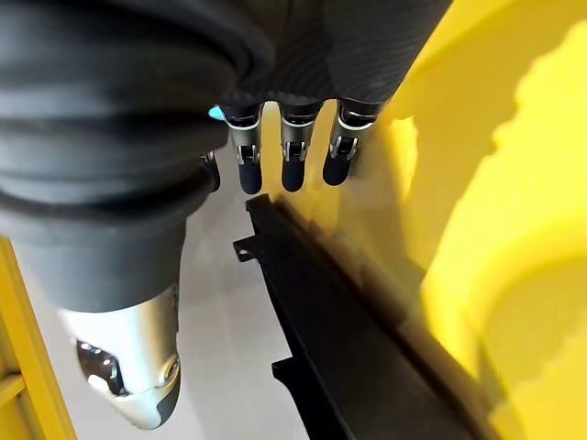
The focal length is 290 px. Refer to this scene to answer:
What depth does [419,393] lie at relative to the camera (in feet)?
0.336

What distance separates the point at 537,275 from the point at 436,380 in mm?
63

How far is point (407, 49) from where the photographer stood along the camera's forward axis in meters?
0.071

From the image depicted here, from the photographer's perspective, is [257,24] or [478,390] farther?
[478,390]

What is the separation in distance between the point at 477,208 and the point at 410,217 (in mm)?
30

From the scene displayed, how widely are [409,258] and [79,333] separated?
0.374 ft

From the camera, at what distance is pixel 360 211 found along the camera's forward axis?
151mm

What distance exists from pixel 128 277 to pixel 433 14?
0.279 feet

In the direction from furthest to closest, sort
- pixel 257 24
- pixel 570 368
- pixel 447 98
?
1. pixel 447 98
2. pixel 570 368
3. pixel 257 24

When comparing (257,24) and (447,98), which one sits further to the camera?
(447,98)

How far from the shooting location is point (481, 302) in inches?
3.54

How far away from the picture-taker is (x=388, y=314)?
141 millimetres

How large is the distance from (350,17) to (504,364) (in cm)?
10.1

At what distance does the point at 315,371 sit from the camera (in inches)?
4.54

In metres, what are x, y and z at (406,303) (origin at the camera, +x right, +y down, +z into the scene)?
(0.055, 0.030, 0.125)

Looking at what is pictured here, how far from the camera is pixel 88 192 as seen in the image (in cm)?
4.7

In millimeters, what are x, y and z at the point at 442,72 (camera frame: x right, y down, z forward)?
(51, -50, 91)

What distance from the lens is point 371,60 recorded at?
0.073 m

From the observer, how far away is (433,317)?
111 mm

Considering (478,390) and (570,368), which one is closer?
(570,368)

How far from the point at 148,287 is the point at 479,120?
9.8 centimetres

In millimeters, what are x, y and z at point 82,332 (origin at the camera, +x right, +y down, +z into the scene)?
(-46, 23, 68)

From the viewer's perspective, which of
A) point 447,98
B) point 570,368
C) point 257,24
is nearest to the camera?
point 257,24
